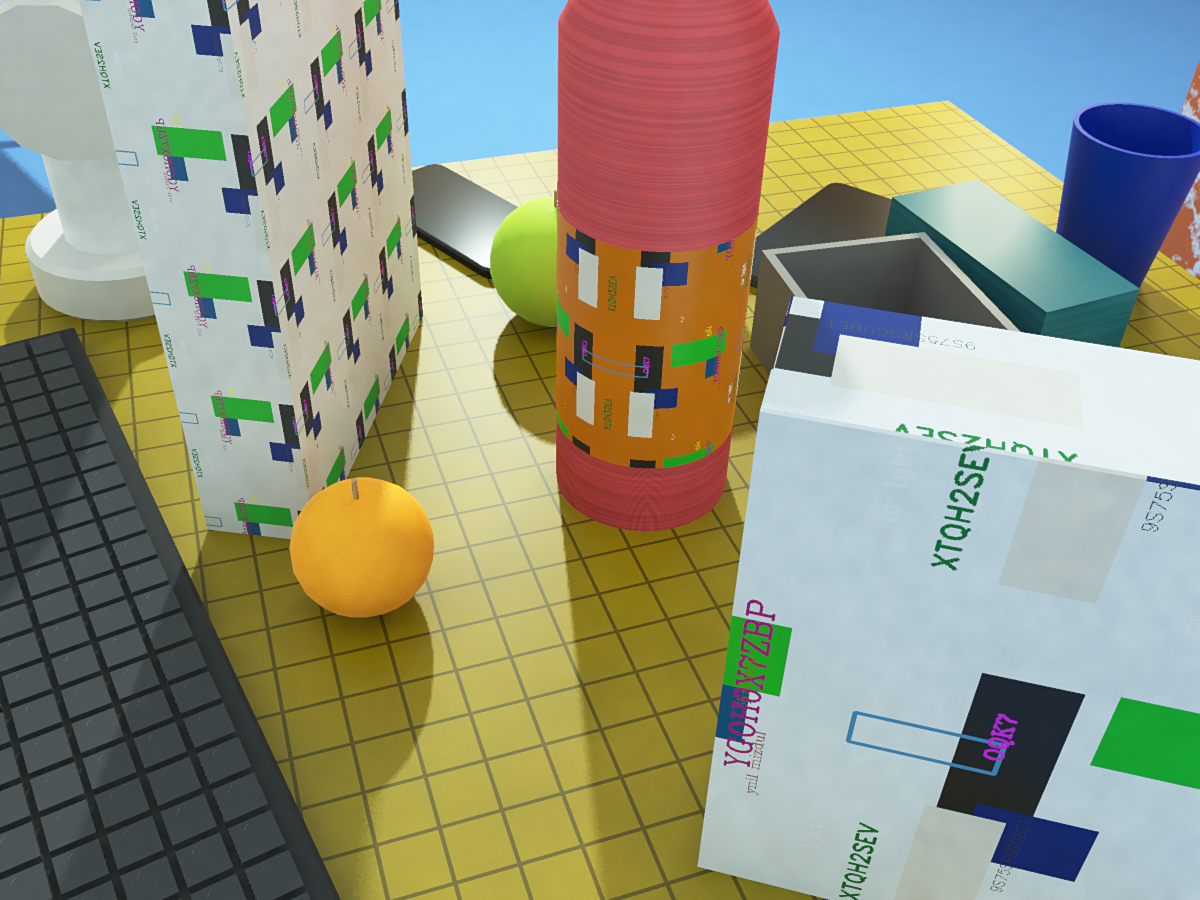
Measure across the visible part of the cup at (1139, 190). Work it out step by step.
Real size ≈ 7.3 cm
Endpoints: (1068, 155), (1179, 210)
Size in the image = √((1179 − 1068)² + (210 − 155)²) = 124 px
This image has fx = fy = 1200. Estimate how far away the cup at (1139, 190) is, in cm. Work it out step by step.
Distance from the camera = focal length × real size / size in the image = 1200 × 7.3 / 124 = 70.6 cm
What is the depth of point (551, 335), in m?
0.720
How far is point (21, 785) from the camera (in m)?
0.445
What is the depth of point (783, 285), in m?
0.653
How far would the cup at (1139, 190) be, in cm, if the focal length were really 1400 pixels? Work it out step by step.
Distance from the camera = focal length × real size / size in the image = 1400 × 7.3 / 124 = 82.4 cm
